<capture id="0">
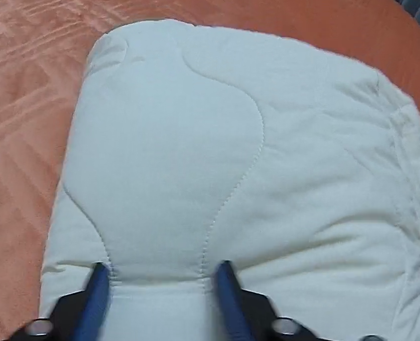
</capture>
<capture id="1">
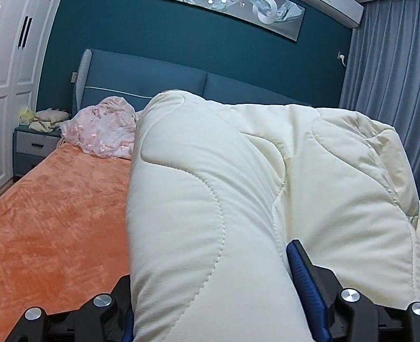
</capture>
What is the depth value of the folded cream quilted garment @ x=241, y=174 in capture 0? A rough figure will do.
133 millimetres
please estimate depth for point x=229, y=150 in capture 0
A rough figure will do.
137 millimetres
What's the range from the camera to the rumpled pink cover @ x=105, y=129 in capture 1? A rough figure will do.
1418 millimetres
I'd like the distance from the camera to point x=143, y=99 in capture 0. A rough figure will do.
152 millimetres
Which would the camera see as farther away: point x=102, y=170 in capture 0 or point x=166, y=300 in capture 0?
point x=102, y=170 in capture 0
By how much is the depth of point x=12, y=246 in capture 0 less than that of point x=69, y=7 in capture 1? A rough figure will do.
1407 millimetres
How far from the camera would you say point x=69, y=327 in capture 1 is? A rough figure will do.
64 millimetres
